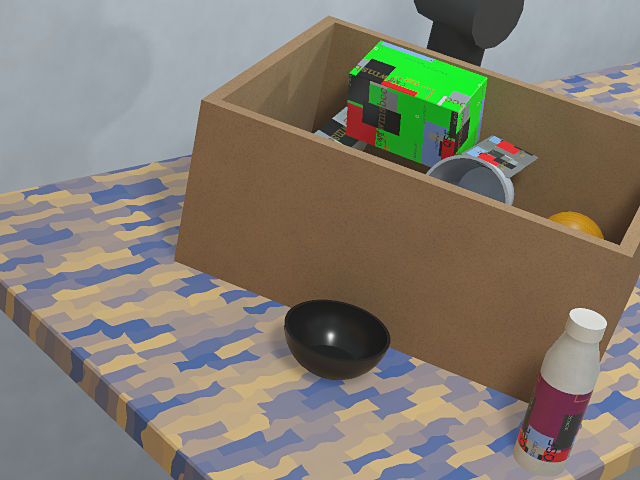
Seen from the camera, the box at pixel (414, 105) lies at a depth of 1.33 m.
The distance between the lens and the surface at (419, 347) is 1.23 m.
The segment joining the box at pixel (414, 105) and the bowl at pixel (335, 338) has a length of 0.26 m.
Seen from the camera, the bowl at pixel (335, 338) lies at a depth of 1.22 m.
